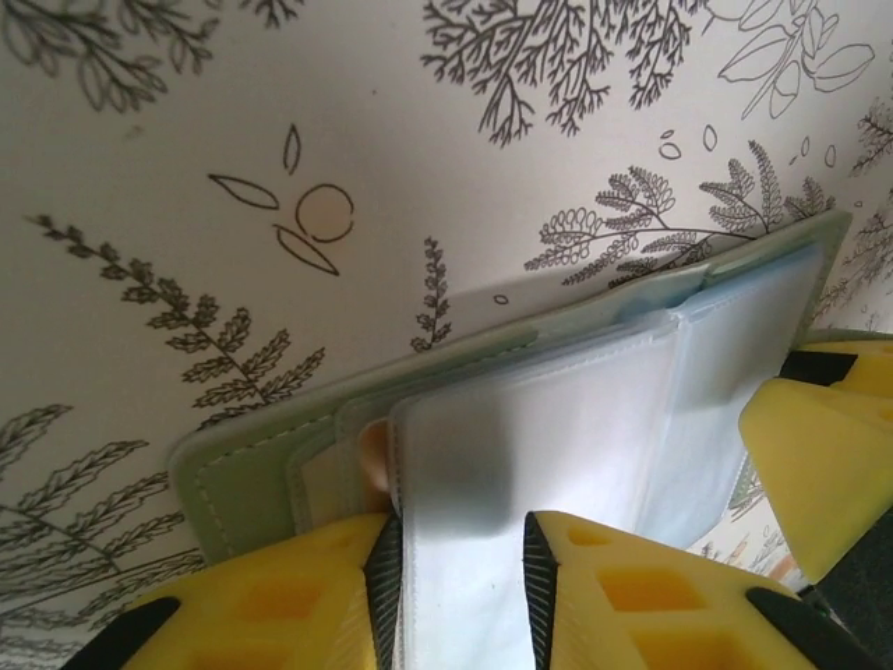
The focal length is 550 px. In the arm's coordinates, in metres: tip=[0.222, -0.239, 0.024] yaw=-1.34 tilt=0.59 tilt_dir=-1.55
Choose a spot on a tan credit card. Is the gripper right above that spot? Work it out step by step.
Tan credit card: at (373, 457)
Where the gripper would land: (443, 512)
Error right in the image ≈ -0.010 m
Error up in the image ≈ 0.017 m
Image right, in the arm's axes = (cos(yaw), sin(yaw)) = (cos(-1.34), sin(-1.34)) = (0.229, -0.973)
Image up, in the arm's axes = (-sin(yaw), cos(yaw)) = (0.973, 0.229)
Move = error right · image right + error up · image up = -0.010 · (0.229, -0.973) + 0.017 · (0.973, 0.229) = (0.014, 0.014) m
Goal = tip + move = (0.222, -0.239) + (0.014, 0.014) = (0.236, -0.225) m
Distance to move = √(0.014² + 0.014²) = 0.01980 m
Lined up (within 0.02 m)? 0.01980 < 0.02, so yes
